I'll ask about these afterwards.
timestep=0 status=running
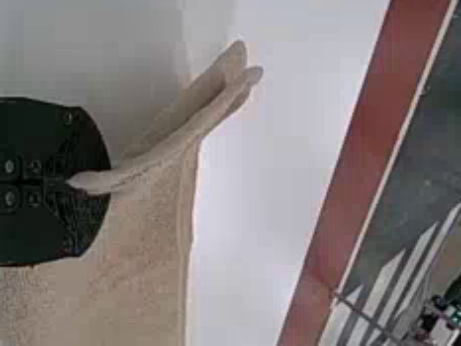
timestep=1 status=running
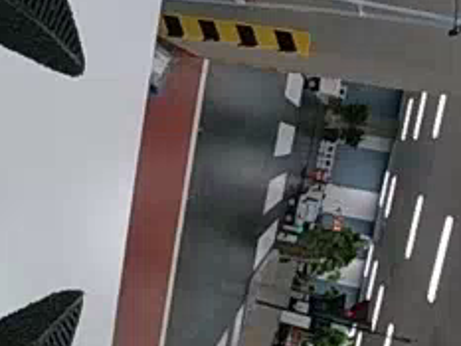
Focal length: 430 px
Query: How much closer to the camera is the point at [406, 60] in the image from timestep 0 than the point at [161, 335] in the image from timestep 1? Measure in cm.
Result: 80.6
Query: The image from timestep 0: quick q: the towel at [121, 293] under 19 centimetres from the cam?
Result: no
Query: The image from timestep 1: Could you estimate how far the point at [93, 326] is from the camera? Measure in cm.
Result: 51.5
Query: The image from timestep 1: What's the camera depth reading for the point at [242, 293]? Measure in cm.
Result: 626.2
